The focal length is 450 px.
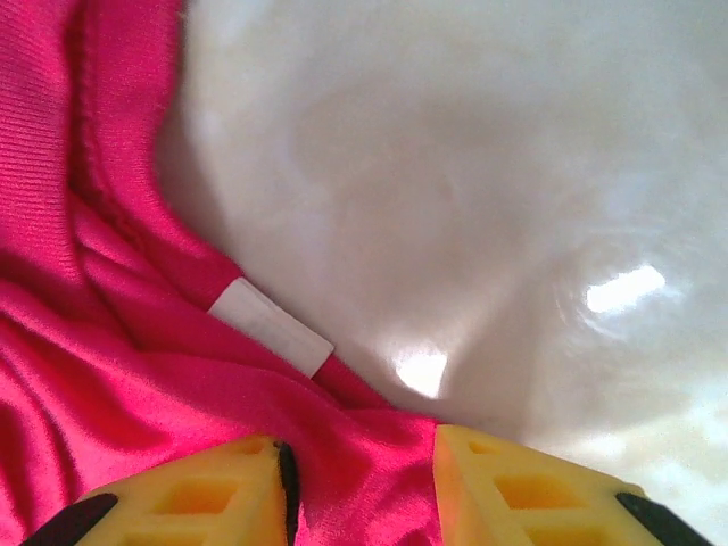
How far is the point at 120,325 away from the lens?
0.09m

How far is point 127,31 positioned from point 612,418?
4.53 inches

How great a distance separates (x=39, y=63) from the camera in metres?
0.07

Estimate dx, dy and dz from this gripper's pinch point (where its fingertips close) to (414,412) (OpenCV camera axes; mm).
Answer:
(11, -5, 6)

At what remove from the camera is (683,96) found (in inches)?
2.63

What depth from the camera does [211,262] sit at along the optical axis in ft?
0.29

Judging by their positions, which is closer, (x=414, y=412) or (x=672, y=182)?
(x=672, y=182)

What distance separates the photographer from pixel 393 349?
0.09 meters

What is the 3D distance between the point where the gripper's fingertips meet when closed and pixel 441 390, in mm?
20

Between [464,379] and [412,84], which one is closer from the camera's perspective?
[412,84]

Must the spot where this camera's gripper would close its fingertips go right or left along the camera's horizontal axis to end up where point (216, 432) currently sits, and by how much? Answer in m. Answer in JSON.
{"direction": "left", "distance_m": 0.030}

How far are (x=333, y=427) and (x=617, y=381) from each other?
0.06m

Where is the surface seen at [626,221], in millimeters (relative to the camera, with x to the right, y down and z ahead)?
(44, -10, 75)

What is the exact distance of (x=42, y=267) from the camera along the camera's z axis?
0.271 ft

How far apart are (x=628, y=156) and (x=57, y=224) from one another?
0.325 ft

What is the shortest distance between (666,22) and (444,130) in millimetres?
34

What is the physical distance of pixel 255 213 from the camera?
0.288 feet

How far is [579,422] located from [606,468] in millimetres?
14

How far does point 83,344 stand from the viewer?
84 millimetres

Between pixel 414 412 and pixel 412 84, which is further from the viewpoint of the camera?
pixel 414 412

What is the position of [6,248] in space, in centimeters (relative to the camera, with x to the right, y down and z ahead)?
(-6.6, -0.5, 8.1)

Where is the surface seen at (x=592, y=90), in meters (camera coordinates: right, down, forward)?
(0.035, -0.029, 0.069)

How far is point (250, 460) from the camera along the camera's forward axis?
7.5 cm

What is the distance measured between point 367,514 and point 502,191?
6.9 centimetres
